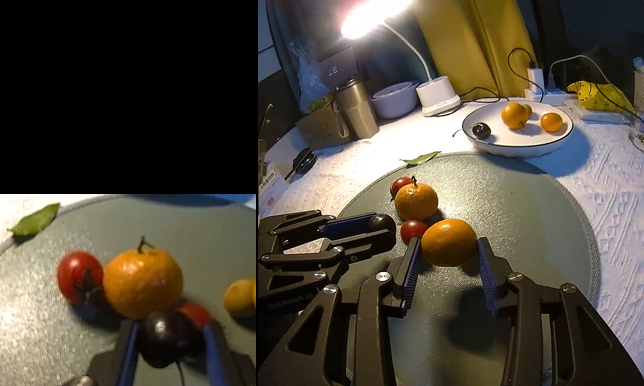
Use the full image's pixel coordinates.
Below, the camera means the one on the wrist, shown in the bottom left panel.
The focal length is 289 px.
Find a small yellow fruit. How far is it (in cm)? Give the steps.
Location: (240, 296)
Edges: (237, 280), (240, 317)
Size in the image = sqrt((240 - 237)^2 + (317 - 280)^2) = 37 px
Real size: about 2.3 cm
Distance = focal length * real size / size in the image = 289 * 2.3 / 37 = 18.0 cm
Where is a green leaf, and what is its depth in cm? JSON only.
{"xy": [37, 224], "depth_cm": 21.2}
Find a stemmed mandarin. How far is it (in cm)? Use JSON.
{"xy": [143, 282], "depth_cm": 14.4}
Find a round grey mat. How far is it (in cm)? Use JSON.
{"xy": [21, 332], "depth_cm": 14.8}
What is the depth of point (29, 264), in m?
0.184
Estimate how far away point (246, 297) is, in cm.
16.6
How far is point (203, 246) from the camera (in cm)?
22.3
